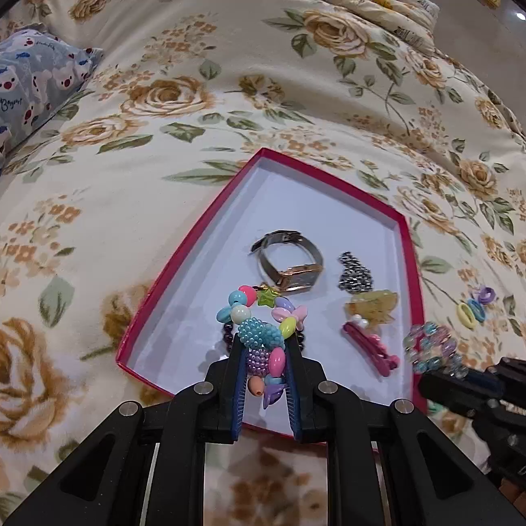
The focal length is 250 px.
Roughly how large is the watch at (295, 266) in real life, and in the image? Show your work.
Physical span ≈ 6.2 cm
Edge pixels: (270, 232), (311, 287)
Span in the image = √((311 - 270)² + (287 - 232)²) = 69 px
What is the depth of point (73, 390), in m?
0.138
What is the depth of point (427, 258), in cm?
30.2
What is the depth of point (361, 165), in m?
0.405
